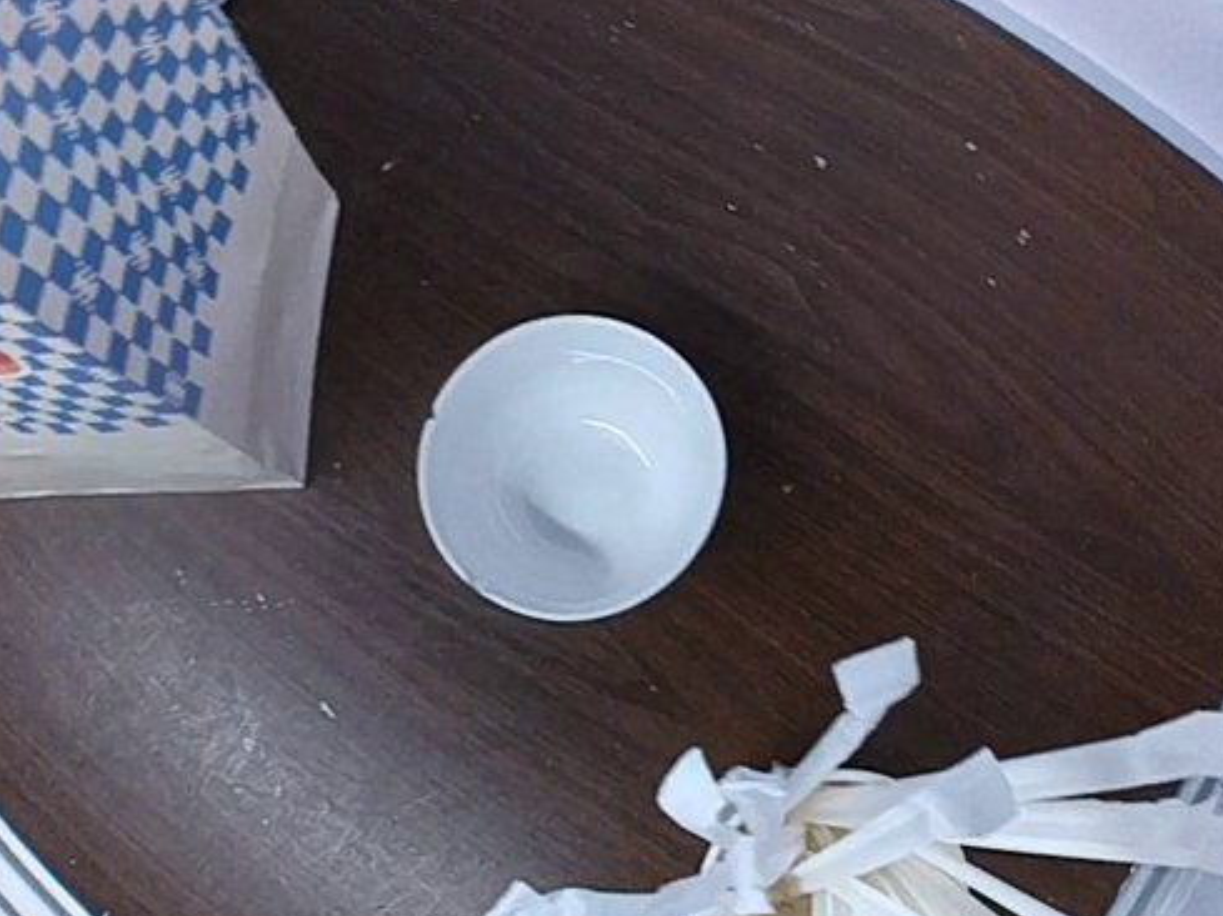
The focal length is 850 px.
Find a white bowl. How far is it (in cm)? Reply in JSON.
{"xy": [571, 451], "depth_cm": 36.1}
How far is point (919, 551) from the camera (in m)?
0.38
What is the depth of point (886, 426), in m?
0.39
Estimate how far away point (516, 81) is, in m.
0.40
